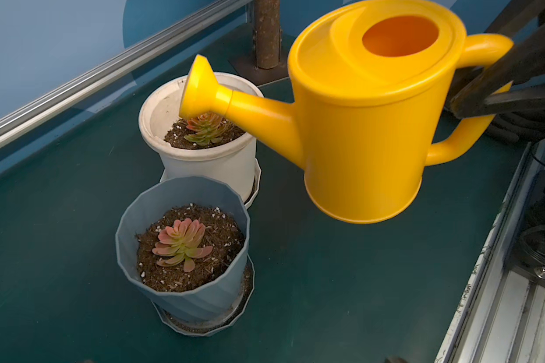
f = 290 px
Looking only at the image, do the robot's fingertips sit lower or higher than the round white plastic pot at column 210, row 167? Lower
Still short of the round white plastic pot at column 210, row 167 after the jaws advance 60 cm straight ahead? No
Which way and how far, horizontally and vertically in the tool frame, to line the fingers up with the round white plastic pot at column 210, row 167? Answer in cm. Left: 3.5 cm and down: 4.8 cm
